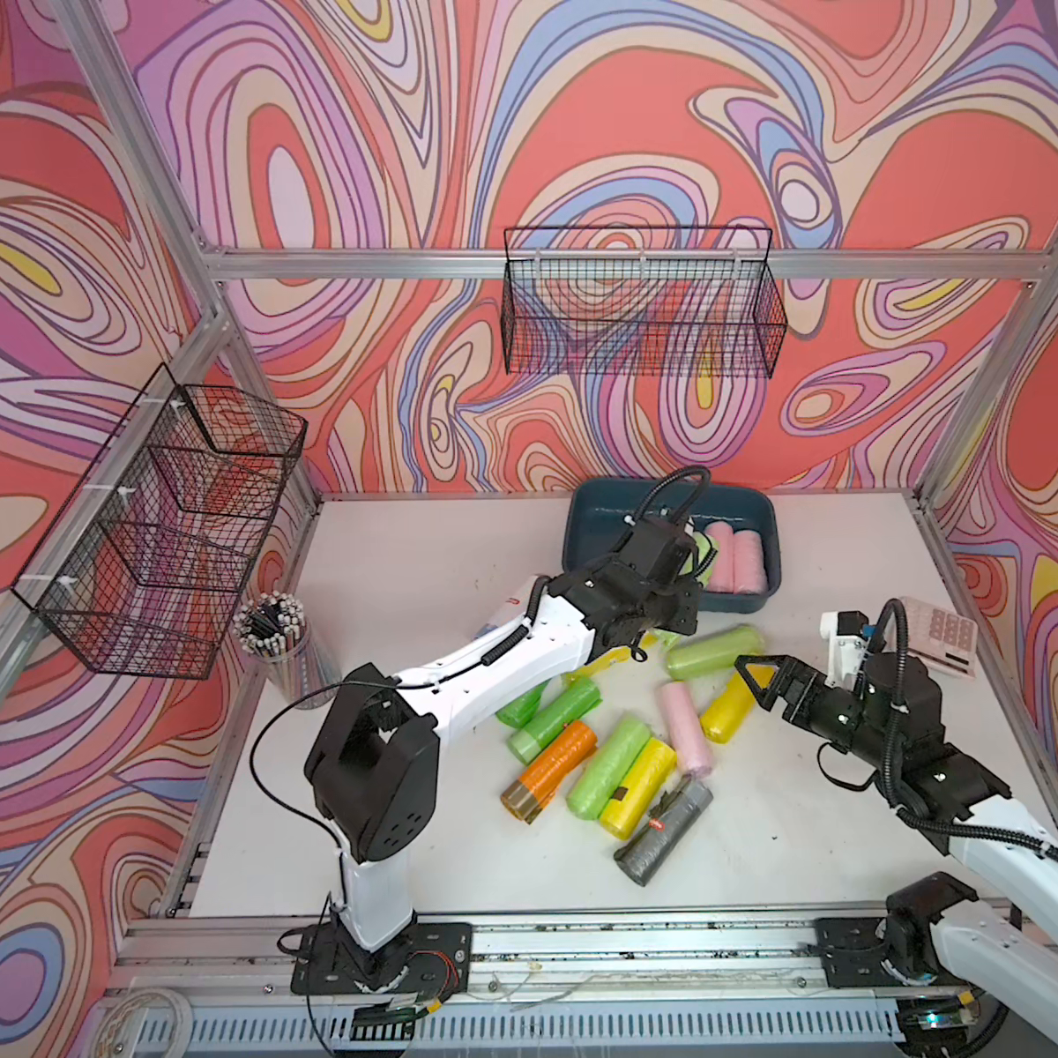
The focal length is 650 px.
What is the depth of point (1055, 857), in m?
0.509
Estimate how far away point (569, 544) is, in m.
1.055
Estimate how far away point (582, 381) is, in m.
1.085
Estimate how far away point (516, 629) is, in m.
0.545
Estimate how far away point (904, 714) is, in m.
0.600
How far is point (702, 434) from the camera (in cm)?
116.6
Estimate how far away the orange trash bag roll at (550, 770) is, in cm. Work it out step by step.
Actual size ≈ 15.1 cm
Endpoints: (508, 811), (591, 728)
Size in pixels = √((591 - 508)² + (811 - 728)²) = 117 px
Distance = focal length · actual size / size in pixels = 650 · 15.1 / 117 = 83.9 cm
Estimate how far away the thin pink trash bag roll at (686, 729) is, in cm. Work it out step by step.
Actual size ≈ 13.7 cm
Endpoints: (673, 681), (698, 777)
Size in pixels = √((698 - 673)² + (777 - 681)²) = 99 px
Distance = focal length · actual size / size in pixels = 650 · 13.7 / 99 = 89.9 cm
